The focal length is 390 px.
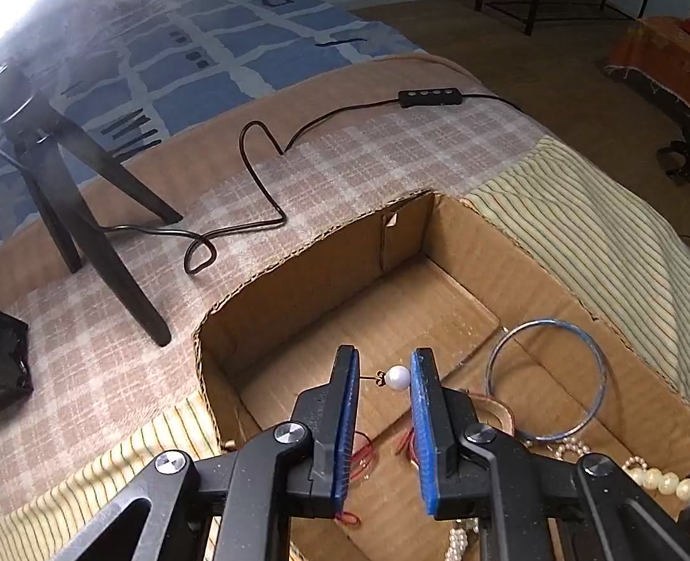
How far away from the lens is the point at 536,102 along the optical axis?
996 mm

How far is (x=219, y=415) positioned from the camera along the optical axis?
6.36 inches

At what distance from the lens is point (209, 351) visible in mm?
187

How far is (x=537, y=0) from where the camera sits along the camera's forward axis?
46.08 inches

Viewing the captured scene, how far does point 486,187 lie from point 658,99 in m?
1.440

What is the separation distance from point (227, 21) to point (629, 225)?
761 mm

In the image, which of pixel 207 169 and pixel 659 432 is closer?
pixel 659 432

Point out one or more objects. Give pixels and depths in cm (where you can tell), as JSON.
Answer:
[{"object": "black tripod", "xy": [79, 197], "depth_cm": 18.5}, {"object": "white pearl earring", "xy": [398, 376]}, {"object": "open cardboard box", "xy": [318, 279], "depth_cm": 21.6}, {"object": "blue bangle", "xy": [548, 376]}, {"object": "bed", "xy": [611, 246], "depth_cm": 26.6}]

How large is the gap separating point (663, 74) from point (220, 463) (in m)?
1.696

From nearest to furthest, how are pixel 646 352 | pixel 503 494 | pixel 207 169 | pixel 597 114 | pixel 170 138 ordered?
1. pixel 503 494
2. pixel 646 352
3. pixel 207 169
4. pixel 170 138
5. pixel 597 114

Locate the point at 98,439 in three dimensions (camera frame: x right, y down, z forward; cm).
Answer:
(-16.5, 10.5, 20.3)

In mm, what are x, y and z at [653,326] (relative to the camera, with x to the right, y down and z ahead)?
(233, 39, 227)

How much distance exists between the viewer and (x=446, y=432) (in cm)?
8.0

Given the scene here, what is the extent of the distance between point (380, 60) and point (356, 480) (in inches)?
18.71

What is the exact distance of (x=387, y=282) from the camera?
0.836ft

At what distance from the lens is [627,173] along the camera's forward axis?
32.16 inches

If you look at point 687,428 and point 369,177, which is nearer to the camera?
point 687,428

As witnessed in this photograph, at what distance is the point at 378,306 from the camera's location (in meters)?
0.246
